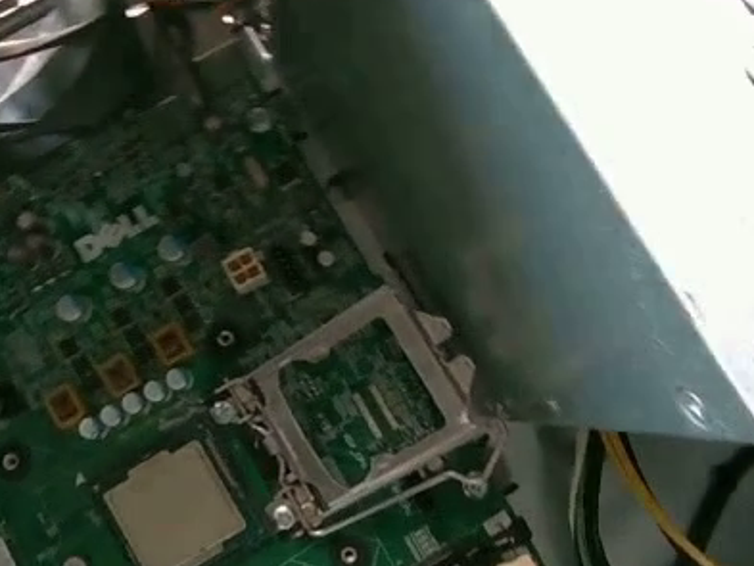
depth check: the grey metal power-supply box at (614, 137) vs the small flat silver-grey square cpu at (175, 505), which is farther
the small flat silver-grey square cpu

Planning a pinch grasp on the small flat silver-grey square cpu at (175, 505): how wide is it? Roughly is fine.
3 cm

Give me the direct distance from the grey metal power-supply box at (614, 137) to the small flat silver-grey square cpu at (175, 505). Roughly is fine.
17 cm

